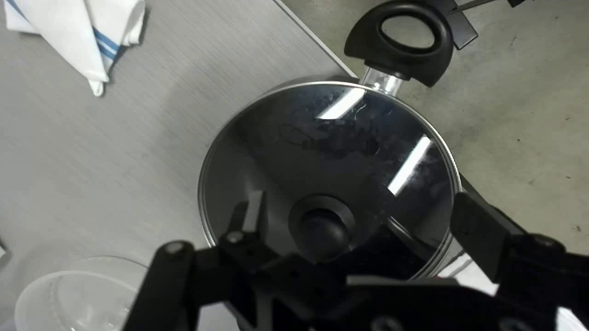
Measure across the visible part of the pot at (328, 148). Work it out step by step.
Physical size ≈ 18.9 cm
Opposite edges: (227, 123), (445, 143)
Apparent size = √((445 - 227)² + (143 - 123)²) = 219 px
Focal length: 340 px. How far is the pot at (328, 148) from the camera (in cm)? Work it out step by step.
Depth = focal length × physical size / apparent size = 340 × 18.9 / 219 = 29.3 cm
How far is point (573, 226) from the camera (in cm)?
138.4
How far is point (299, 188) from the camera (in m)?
0.331
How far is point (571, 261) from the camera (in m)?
0.113
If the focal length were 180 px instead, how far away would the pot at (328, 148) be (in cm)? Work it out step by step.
Depth = focal length × physical size / apparent size = 180 × 18.9 / 219 = 15.5 cm
